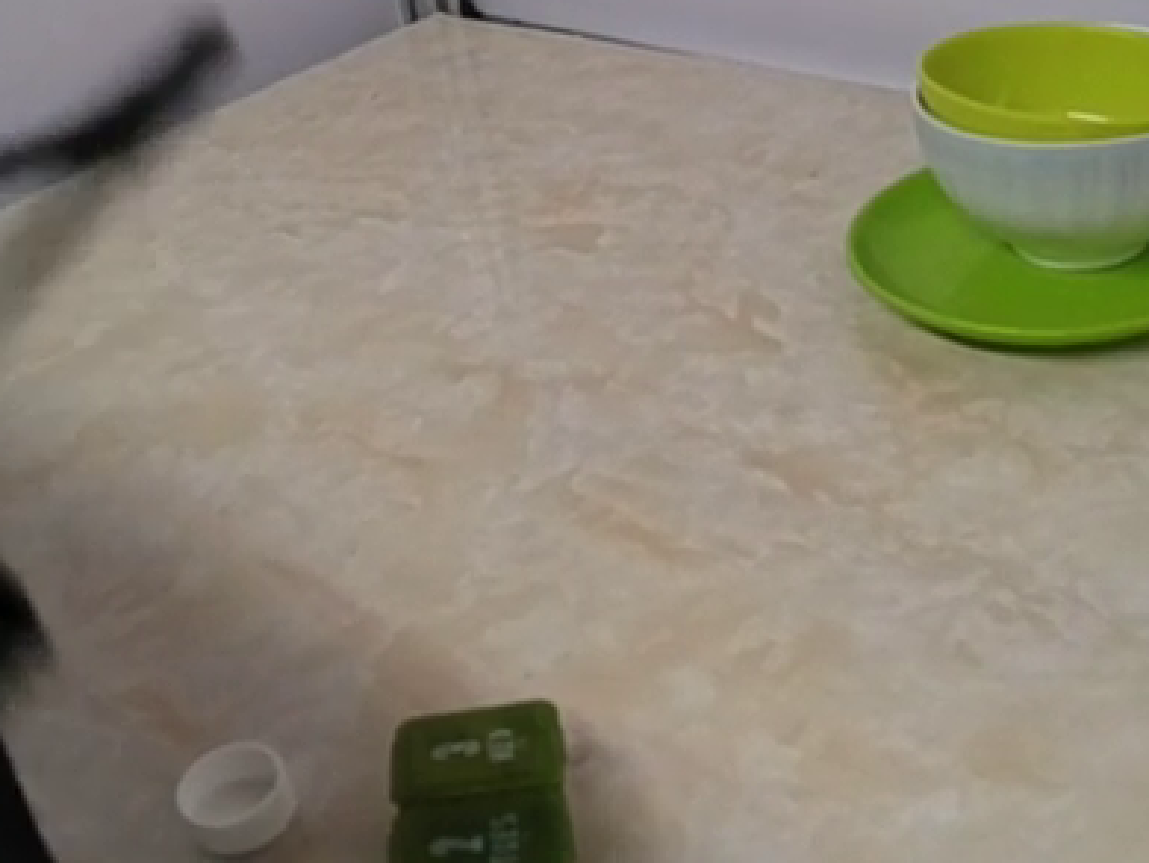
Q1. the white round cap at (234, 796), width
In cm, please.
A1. 2.9 centimetres

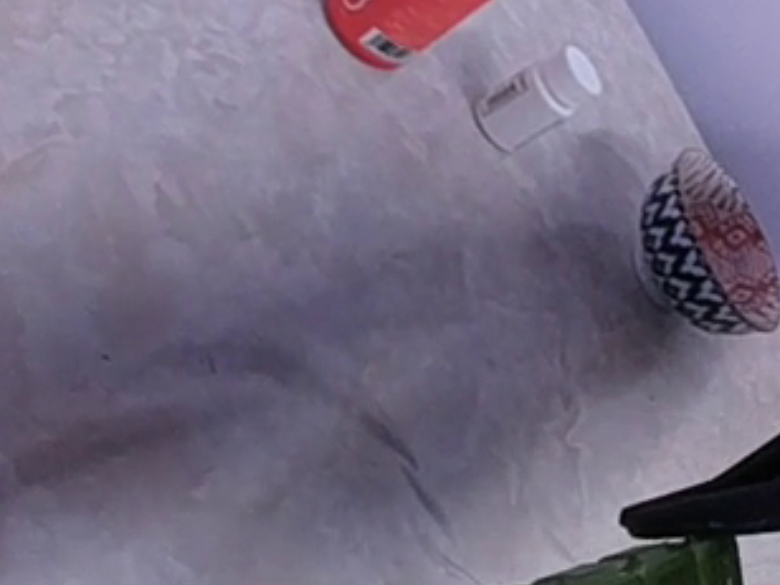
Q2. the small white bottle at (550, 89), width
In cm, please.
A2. 3.2 centimetres

